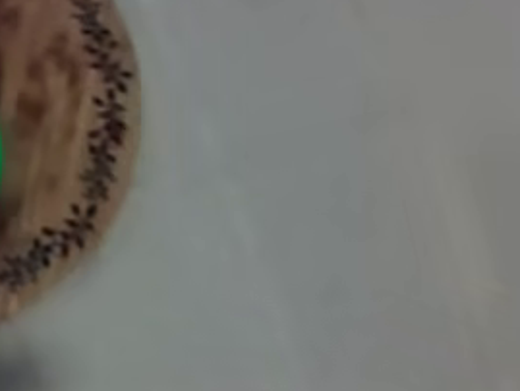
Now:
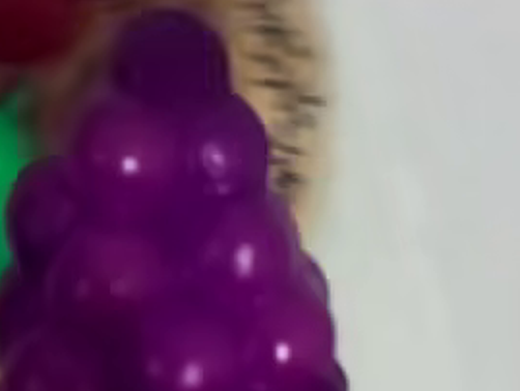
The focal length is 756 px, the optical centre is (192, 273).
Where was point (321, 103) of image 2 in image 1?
[129, 74]
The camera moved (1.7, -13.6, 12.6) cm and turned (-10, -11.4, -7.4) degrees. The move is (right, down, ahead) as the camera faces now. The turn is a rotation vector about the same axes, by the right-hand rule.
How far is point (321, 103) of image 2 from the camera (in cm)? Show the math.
In image 1: (129, 74)
Lens distortion: too large to triangulate
Estimated depth ≈ 32.6 cm
